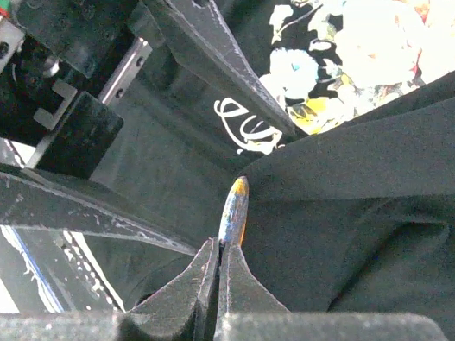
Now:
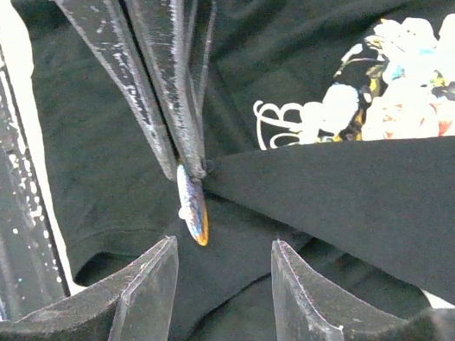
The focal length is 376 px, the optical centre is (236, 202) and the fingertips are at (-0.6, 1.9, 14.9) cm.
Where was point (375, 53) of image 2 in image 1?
[309, 8]
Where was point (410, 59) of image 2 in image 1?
out of view
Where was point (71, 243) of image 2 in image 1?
[125, 297]
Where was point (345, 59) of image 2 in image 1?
[278, 24]
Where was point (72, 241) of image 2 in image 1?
[125, 295]
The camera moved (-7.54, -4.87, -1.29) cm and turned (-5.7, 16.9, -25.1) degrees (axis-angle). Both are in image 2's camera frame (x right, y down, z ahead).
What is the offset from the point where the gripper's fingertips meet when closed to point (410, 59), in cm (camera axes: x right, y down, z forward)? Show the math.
In image 1: out of view, so can't triangulate
Depth ≈ 28.1 cm
Right of the camera = (x - centre x) · depth / focal length = (410 - 236) · 28.1 / 376 = 13.0 cm
Down from the camera = (y - centre y) · depth / focal length = (59 - 202) · 28.1 / 376 = -10.7 cm
Offset = (right, down, depth) - fingertips = (13.0, -10.7, 28.1) - (-0.6, 1.9, 14.9) = (13.6, -12.6, 13.2) cm
Is that point where the fingertips would close? no
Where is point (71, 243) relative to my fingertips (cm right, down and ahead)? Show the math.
In image 1: (125, 297)
Lens distortion: small
Corrected for the turn = (125, 297) rotated by (5.7, -16.9, 25.1) degrees = (-33, 181)
Shift in x = -33 - 71 = -104 px
Pixels from centre = -33 - 236 = -269 px
Depth = (focal length · move right - pixels from centre · move ahead) / shift = (376 · (-7.54) - (-269) · (-1.29)) / (-104) = (-2835.04 - 347.01) / (-104) = -3182.05 / (-104) = 30.6 cm
Right of the camera = (x - centre x) · depth / focal length = (71 - 236) · 30.6 / 376 = -13.4 cm
Down from the camera = (y - centre y) · depth / focal length = (243 - 202) · 30.6 / 376 = 3.3 cm
Offset = (right, down, depth) - fingertips = (-13.4, 3.3, 30.6) - (-0.6, 1.9, 14.9) = (-12.8, 1.4, 15.7) cm
Is that point where the fingertips would close? no
